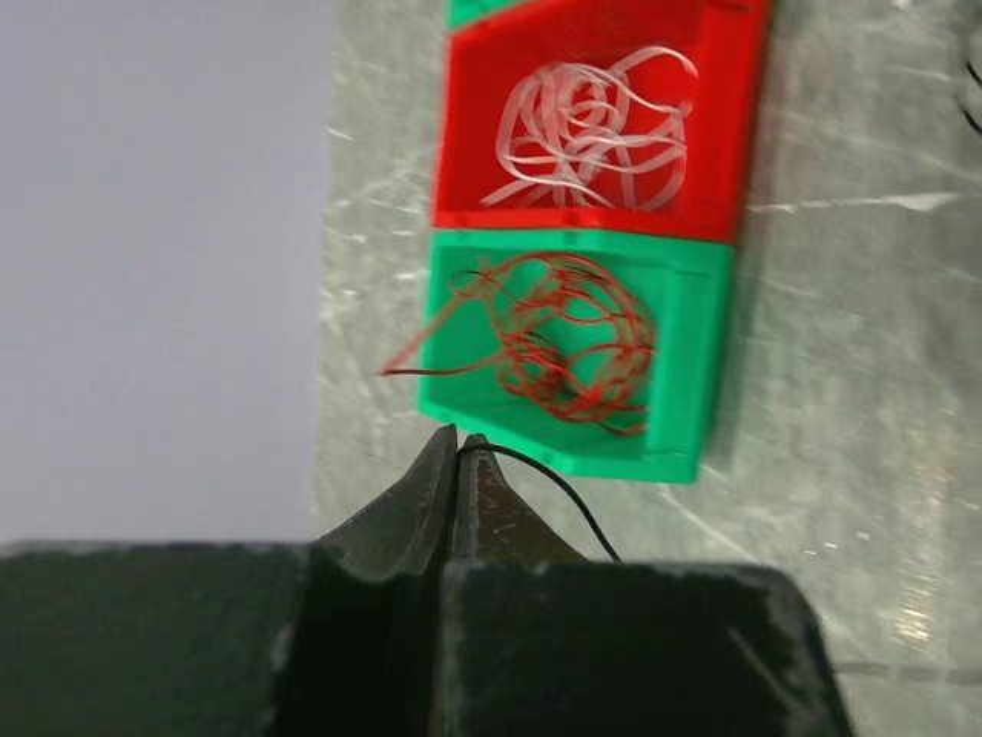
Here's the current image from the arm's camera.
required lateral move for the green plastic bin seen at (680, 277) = right
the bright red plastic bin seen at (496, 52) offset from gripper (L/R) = right: 0.6 centimeters
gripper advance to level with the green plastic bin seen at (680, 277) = 13.9 centimeters
